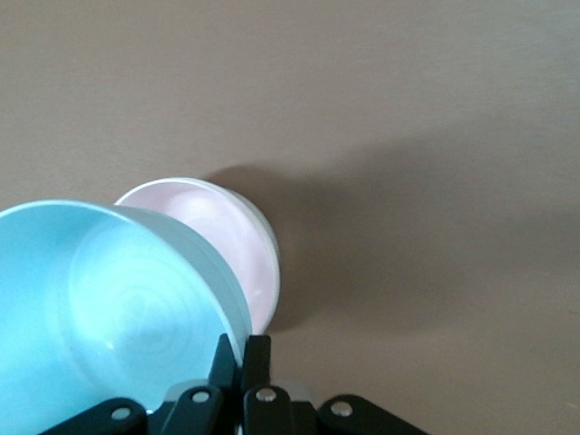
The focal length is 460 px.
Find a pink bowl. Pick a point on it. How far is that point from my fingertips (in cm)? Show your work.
Where the fingertips would meet: at (245, 360), depth ≈ 16.4 cm
Pink bowl: at (211, 218), depth ≈ 29.2 cm
Forward = object depth - fingertip depth = 29.2 - 16.4 = 12.8 cm
Right of the fingertips ≈ -3.0 cm
Down from the fingertips ≈ -4.4 cm
Distance = √(forward² + right² + down²) = √(12.8² + (-3.0)² + (-4.4)²) = 13.9 cm
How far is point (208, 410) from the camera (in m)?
0.111
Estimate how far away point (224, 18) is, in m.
0.293
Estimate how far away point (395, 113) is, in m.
0.276
